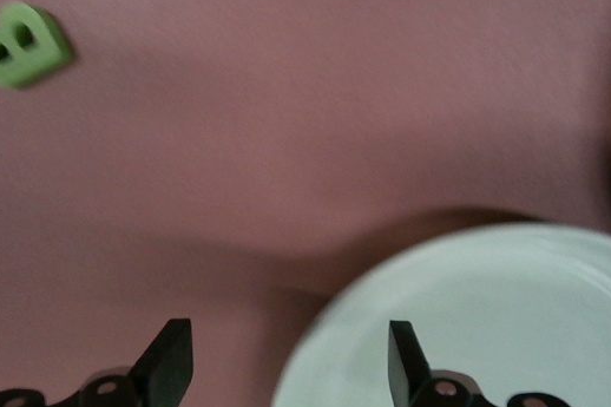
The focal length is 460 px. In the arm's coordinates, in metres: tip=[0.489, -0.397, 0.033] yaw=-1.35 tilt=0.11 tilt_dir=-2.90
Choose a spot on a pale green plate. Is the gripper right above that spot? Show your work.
Pale green plate: at (566, 313)
Where the gripper would land: (294, 302)
Gap right in the picture: about 0.121 m
Gap up in the picture: about -0.005 m
Picture right, in the arm's axes = (cos(yaw), sin(yaw)) = (cos(-1.35), sin(-1.35)) = (0.219, -0.976)
Picture up, in the arm's axes = (-sin(yaw), cos(yaw)) = (0.976, 0.219)
Move = gap right * picture right + gap up * picture up = 0.121 * (0.219, -0.976) + (-0.005) * (0.976, 0.219) = (0.022, -0.119) m
Target = tip + move = (0.489, -0.397) + (0.022, -0.119) = (0.511, -0.516) m
Distance to move = sqrt(0.022^2 + (-0.119)^2) = 0.121 m
Lined up (within 0.02 m)? 0.121 >= 0.02, so no
